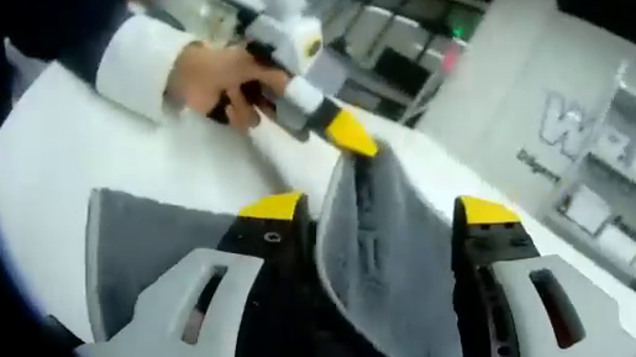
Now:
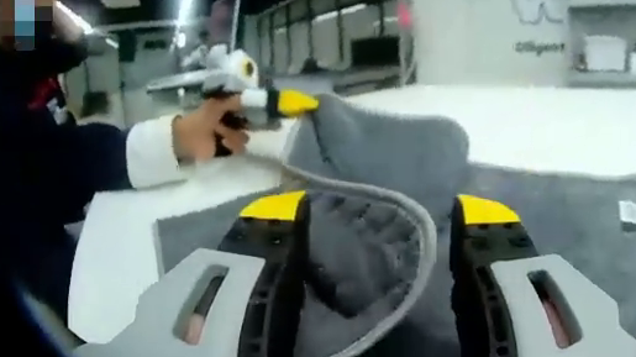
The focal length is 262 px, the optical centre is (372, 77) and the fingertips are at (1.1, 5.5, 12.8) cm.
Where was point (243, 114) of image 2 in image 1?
[275, 99]
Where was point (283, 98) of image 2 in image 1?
[339, 120]
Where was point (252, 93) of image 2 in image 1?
[306, 87]
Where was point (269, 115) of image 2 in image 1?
[307, 123]
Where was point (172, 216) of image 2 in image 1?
[125, 192]
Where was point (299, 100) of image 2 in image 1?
[357, 136]
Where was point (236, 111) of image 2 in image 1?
[267, 88]
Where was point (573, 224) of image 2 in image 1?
out of view
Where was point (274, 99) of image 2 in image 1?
[327, 113]
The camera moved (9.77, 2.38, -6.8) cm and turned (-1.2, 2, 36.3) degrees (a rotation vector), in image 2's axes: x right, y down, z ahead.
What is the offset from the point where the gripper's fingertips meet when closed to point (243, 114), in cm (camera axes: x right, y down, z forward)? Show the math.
In image 1: (275, 99)
Lens distortion: too large to triangulate
Depth ≈ 31.5 cm
Right of the camera ≈ -17.0 cm
Down from the camera ≈ 4.9 cm
From the fingertips = (right, down, depth) - fingertips = (-17.0, 4.9, 31.5) - (1.1, 5.5, 12.8) = (-18.1, -0.6, 18.7) cm
Between the fingers? no
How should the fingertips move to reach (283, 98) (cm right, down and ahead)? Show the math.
In image 1: (339, 120)
Lens distortion: small
Corrected for the turn = (339, 120) rotated by (1.2, -2, -36.3) degrees = (361, 129)
Parallax in x = 361 - 283 = 78 px
Pixels from centre = 361 - 372 = -11 px
Depth = (focal length × move right - pixels from centre × move ahead) / parallax = (262 × 9.77 - (-11) × (-6.8)) / 78 = (2559.74 - 74.8) / 78 = 2484.94 / 78 = 31.9 cm
Right of the camera ≈ -11.3 cm
Down from the camera ≈ 2.7 cm
From the fingertips = (right, down, depth) - fingertips = (-11.3, 2.7, 31.9) - (1.1, 5.5, 12.8) = (-12.4, -2.8, 19.1) cm
Between the fingers? no
